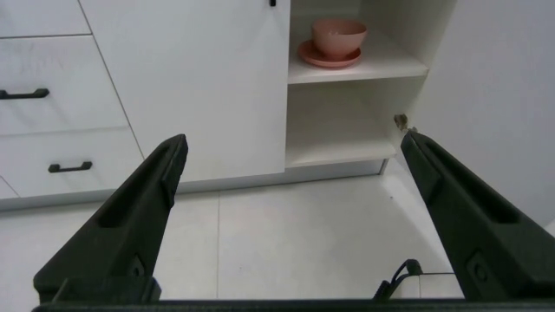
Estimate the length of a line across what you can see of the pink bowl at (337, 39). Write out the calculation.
Real span ≈ 12.4 cm
Opposite edges: (313, 39), (363, 39)
Span in pixels = 363 - 313 = 50 px
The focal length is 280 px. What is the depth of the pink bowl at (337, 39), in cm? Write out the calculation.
Depth = focal length × real span / span in pixels = 280 × 12.4 / 50 = 69.4 cm
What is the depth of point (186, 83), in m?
0.63
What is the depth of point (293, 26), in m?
0.94
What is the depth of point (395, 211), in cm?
87.0
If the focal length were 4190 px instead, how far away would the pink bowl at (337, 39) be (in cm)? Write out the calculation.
Depth = focal length × real span / span in pixels = 4190 × 12.4 / 50 = 1039.1 cm
